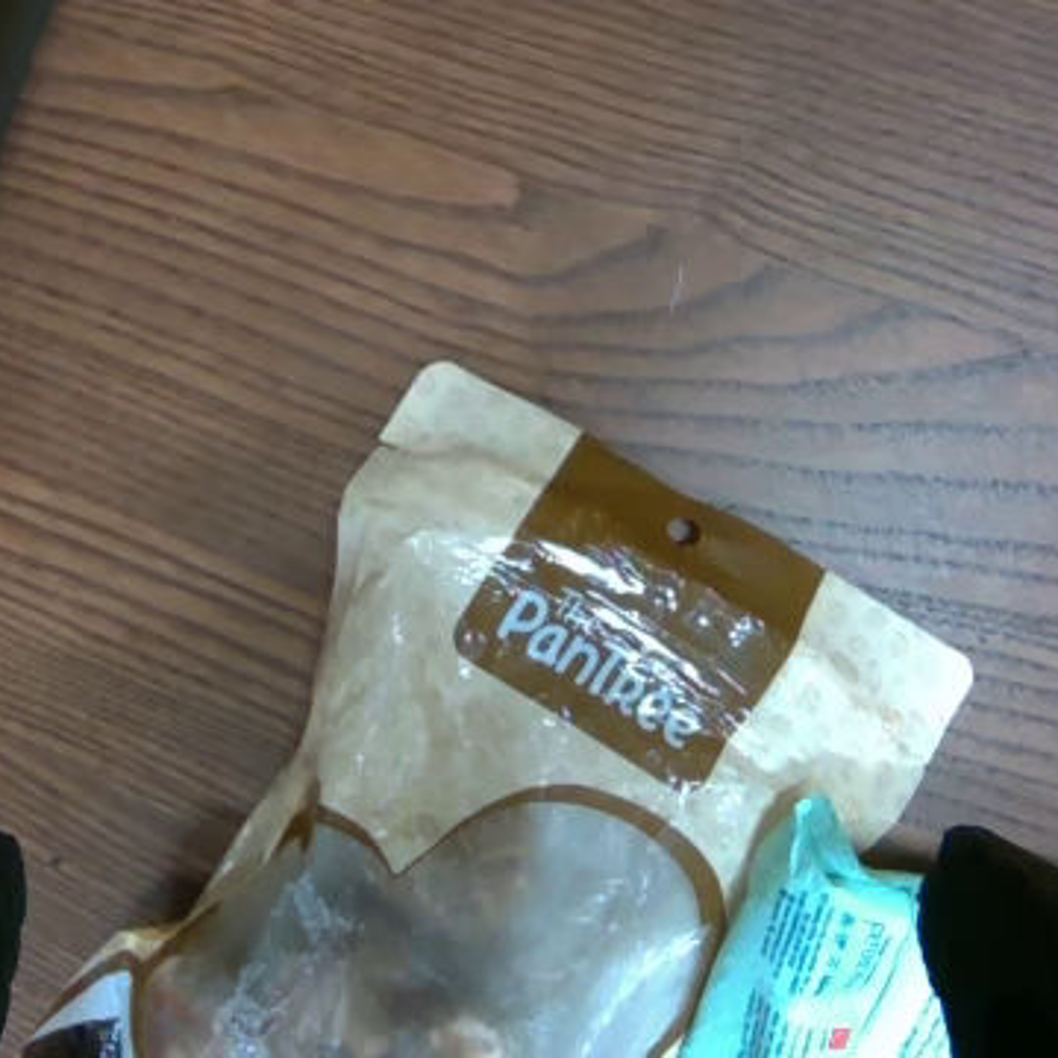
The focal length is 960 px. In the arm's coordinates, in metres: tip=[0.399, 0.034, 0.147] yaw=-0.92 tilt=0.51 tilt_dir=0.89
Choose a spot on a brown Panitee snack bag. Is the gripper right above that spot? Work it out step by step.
Brown Panitee snack bag: pixel (612, 677)
Where the gripper would land: (528, 699)
Offset right in the image ≈ 0.019 m
Offset up in the image ≈ 0.005 m
Image right, in the arm's axes = (cos(yaw), sin(yaw)) = (cos(-0.92), sin(-0.92)) = (0.606, -0.796)
Image up, in the arm's axes = (-sin(yaw), cos(yaw)) = (0.796, 0.606)
Move = offset right * image right + offset up * image up = 0.019 * (0.606, -0.796) + 0.005 * (0.796, 0.606) = (0.015, -0.012) m
New position = tip + move = (0.399, 0.034) + (0.015, -0.012) = (0.414, 0.022) m
Length of the move = sqrt(0.015^2 + (-0.012)^2) = 0.019 m
Lined up (within 0.02 m)? 0.019 < 0.02, so yes
